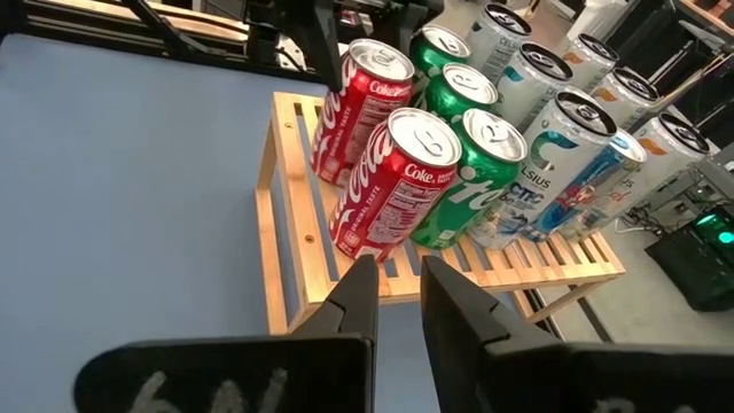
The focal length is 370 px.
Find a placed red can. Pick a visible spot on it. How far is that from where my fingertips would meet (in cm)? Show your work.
Where the fingertips would meet: at (408, 271), depth: about 10.9 cm
Placed red can: at (404, 172), depth: about 23.3 cm
Forward = object depth - fingertip depth = 23.3 - 10.9 = 12.4 cm
Right of the fingertips: about 0.9 cm
Down from the fingertips: about -4.1 cm
Distance = sqrt(forward^2 + right^2 + down^2) = sqrt(12.4^2 + 0.9^2 + (-4.1)^2) = 13.1 cm
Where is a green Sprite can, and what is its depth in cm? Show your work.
Pixel: (460, 91)
Edge pixels: (431, 80), (491, 110)
Apparent span = sqrt((491 - 431)^2 + (110 - 80)^2) = 67 px
Physical span: about 5.7 cm
Depth = focal length * physical span / apparent span = 370 * 5.7 / 67 = 31.5 cm
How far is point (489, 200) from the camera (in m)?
0.289
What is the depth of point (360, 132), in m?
0.301
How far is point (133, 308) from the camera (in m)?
0.369
